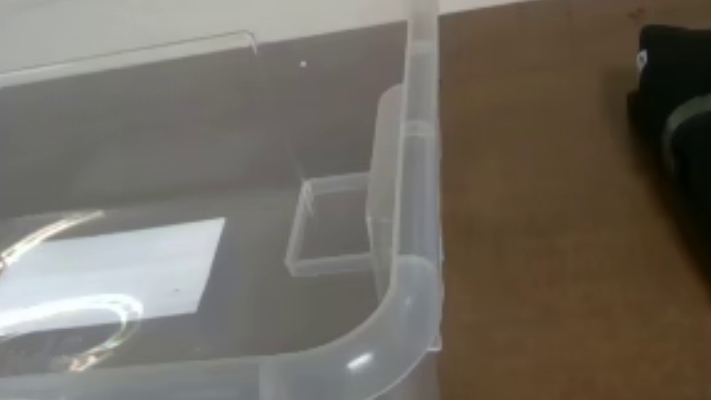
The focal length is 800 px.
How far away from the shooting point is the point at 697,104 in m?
0.365

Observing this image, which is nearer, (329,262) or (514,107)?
(329,262)

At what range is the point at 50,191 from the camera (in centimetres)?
47.4

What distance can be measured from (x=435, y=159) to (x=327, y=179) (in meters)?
0.238

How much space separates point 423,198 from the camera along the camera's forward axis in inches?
8.07

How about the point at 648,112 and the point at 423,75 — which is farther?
the point at 648,112

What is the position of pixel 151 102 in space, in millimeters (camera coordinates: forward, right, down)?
(433, -111, -54)

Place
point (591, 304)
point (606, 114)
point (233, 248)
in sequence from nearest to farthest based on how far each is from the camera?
1. point (591, 304)
2. point (233, 248)
3. point (606, 114)

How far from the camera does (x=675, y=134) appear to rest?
0.364 metres

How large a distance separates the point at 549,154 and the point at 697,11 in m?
0.192

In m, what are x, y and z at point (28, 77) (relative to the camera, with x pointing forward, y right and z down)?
(0.431, -0.178, -0.067)

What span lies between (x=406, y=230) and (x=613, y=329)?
16.7cm

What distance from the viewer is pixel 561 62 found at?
1.686 ft

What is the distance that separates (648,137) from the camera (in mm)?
418

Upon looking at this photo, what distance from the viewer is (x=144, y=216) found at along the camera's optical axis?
0.462 meters

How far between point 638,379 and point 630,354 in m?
0.011

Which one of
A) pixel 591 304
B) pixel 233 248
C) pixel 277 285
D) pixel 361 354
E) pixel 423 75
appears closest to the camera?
pixel 361 354

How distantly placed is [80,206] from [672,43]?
34.6 cm

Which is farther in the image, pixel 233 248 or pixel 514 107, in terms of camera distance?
pixel 514 107

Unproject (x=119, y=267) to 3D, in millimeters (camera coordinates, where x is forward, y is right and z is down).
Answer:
(427, -124, 35)

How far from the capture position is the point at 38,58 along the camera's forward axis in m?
0.423

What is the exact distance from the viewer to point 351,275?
387 millimetres

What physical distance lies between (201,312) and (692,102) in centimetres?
24.9
